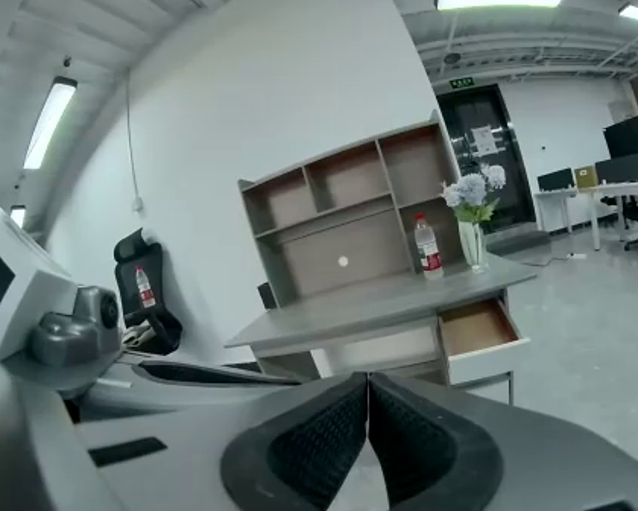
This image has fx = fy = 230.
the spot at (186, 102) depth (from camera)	120.3 centimeters
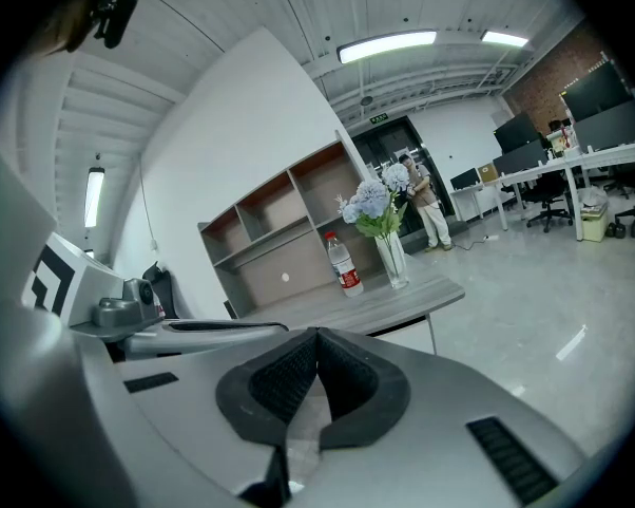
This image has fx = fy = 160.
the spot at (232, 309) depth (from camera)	85.0 centimeters
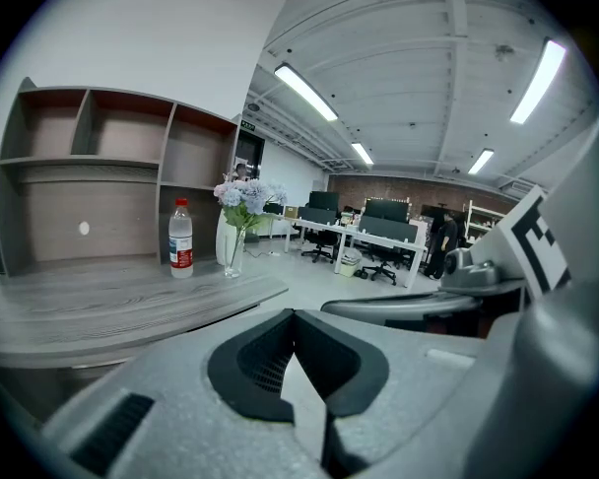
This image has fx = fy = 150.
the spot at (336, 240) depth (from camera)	289.9 centimeters
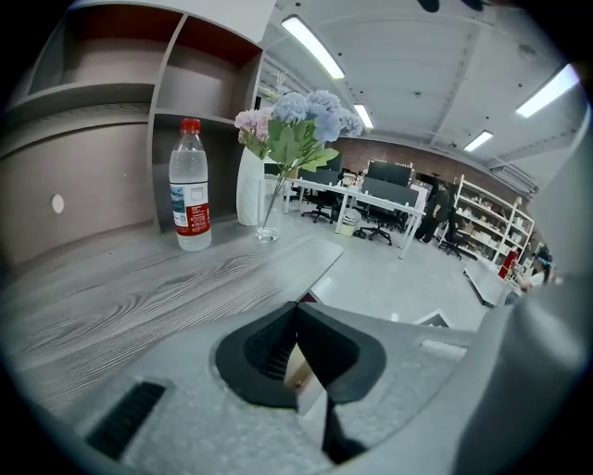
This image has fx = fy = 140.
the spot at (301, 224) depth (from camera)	247.9 centimeters
